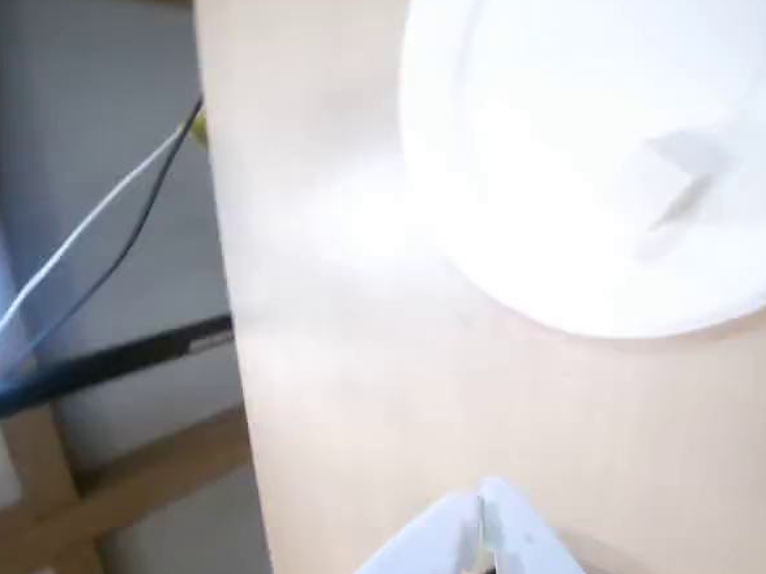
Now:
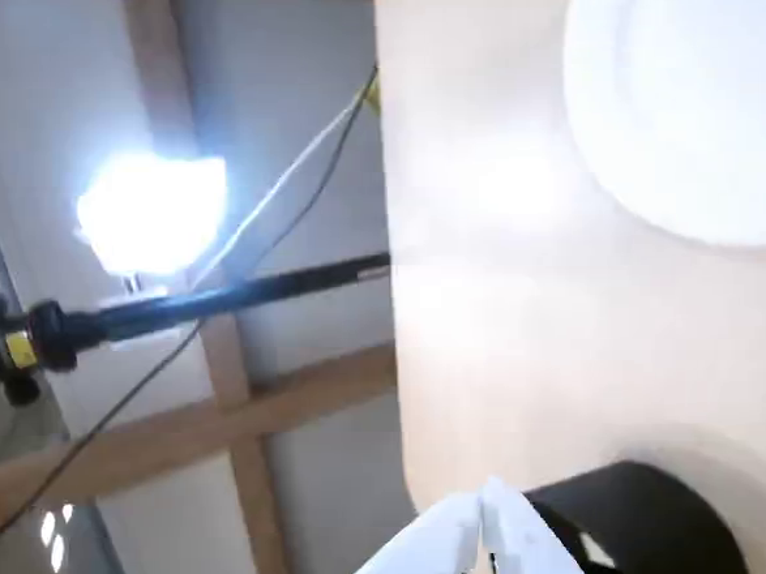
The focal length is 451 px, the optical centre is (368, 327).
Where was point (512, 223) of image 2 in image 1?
[364, 299]
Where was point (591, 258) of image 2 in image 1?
[452, 341]
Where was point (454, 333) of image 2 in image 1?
[314, 417]
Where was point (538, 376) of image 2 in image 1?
[409, 467]
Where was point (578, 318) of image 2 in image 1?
[445, 405]
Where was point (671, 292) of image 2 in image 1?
[536, 380]
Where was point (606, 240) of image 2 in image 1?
[464, 322]
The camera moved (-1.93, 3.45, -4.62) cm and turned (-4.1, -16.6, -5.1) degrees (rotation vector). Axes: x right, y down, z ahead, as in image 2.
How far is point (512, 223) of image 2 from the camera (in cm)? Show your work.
Same point in image 1: (364, 299)
Lens distortion: small
Corrected for the turn = (364, 299) rotated by (4.1, 16.6, 5.1) degrees = (503, 270)
Parallax in y = 270 - 223 = 47 px
Pixels from centre = 270 - 327 = -57 px
Depth = (focal length * move down - pixels from centre * move ahead) / parallax = (451 * 3.45 - (-57) * (-4.62)) / 47 = (1555.95 - 263.34) / 47 = 1292.61 / 47 = 27.5 cm
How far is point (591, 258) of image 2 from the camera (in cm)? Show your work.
Same point in image 1: (452, 341)
Lens distortion: small
Corrected for the turn = (452, 341) rotated by (4.1, 16.6, 5.1) degrees = (599, 323)
Parallax in y = 323 - 258 = 65 px
Pixels from centre = 323 - 327 = -4 px
Depth = (focal length * move down - pixels from centre * move ahead) / parallax = (451 * 3.45 - (-4) * (-4.62)) / 65 = (1555.95 - 18.48) / 65 = 1537.47 / 65 = 23.7 cm
